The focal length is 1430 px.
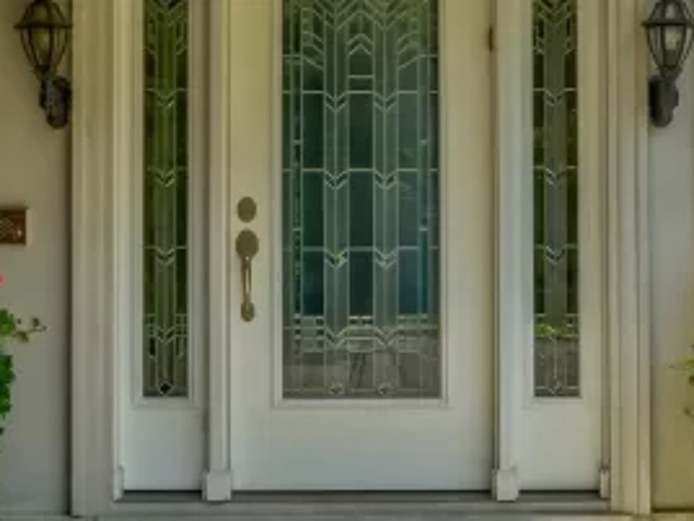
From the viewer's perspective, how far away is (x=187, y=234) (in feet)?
18.0

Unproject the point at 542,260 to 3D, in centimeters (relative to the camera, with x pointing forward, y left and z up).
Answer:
(548, -75, 0)

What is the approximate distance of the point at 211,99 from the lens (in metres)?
5.39

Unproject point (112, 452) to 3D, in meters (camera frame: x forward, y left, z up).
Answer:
(5.40, 0.87, -0.70)

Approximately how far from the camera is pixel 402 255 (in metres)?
5.54

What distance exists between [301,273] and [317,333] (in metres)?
0.24

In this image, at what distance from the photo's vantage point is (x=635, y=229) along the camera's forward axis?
5283 mm

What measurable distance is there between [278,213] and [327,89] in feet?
1.70

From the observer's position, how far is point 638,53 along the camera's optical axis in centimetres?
527

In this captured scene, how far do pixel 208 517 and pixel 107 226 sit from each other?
113cm

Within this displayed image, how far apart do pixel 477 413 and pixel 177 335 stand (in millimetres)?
1186

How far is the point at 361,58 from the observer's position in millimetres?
5504

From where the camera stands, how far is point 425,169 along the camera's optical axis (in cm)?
551

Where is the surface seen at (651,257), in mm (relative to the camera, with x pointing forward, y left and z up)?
(5295, -1124, 12)

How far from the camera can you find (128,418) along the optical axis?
5528 mm

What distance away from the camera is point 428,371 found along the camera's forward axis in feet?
18.2

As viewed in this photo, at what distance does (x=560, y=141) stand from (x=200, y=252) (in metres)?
1.43

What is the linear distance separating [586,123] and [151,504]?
7.09ft
